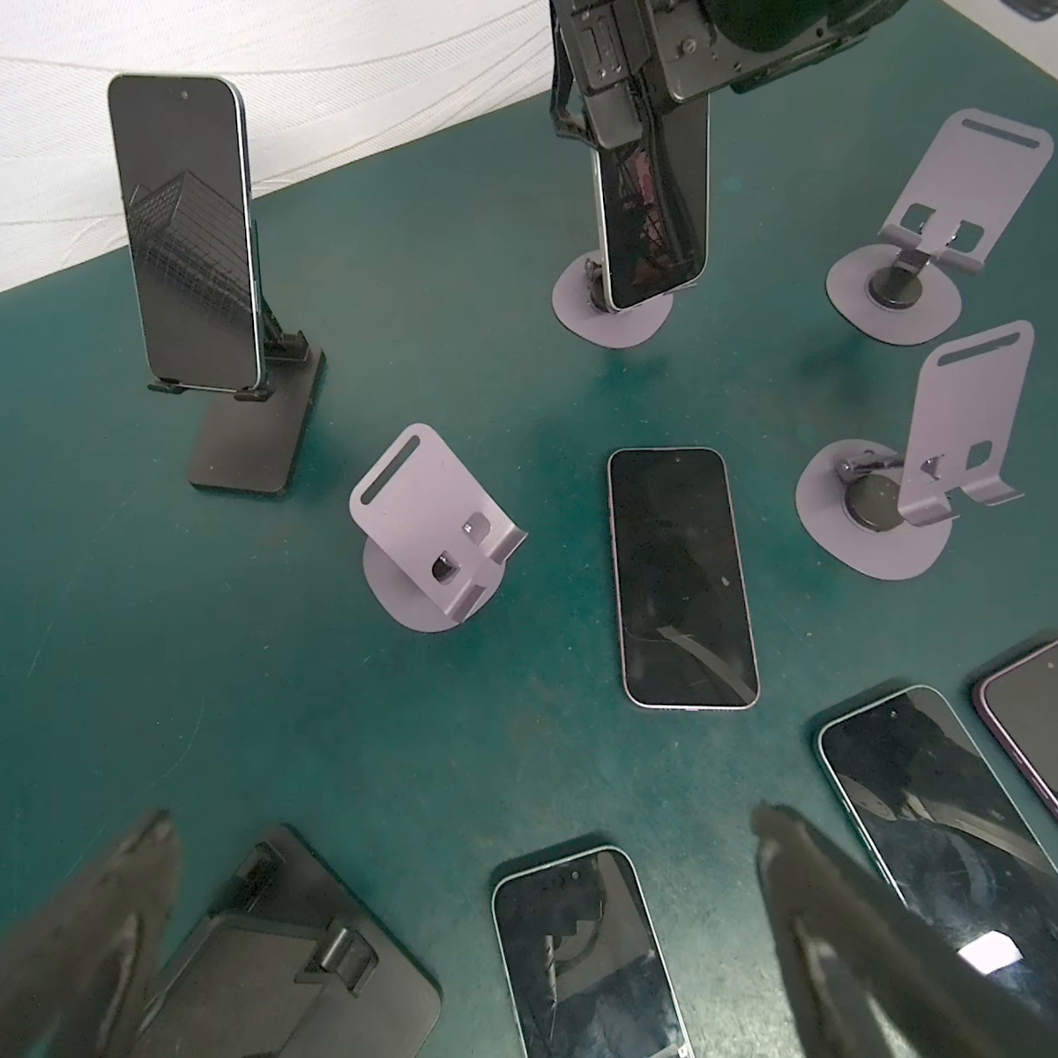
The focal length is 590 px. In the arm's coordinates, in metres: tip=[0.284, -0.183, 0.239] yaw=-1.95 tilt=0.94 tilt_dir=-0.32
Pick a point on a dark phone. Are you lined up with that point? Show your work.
Dark phone: pixel (683, 619)
Spot straight below the gripper: (494, 836)
Offset right in the picture ≈ 0.110 m
Offset up in the picture ≈ 0.101 m
Picture right, in the arm's axes = (cos(yaw), sin(yaw)) = (cos(-1.95), sin(-1.95)) = (-0.370, -0.929)
Picture up, in the arm's axes = (-sin(yaw), cos(yaw)) = (0.929, -0.370)
Move = offset right · picture right + offset up · picture up = 0.110 · (-0.370, -0.929) + 0.101 · (0.929, -0.370) = (0.053, -0.140) m
Target = tip + move = (0.284, -0.183) + (0.053, -0.140) = (0.337, -0.323) m
Length of the move = √(0.053² + (-0.140)²) = 0.150 m
Lined up (within 0.02 m)? 0.150 ≥ 0.02, so no
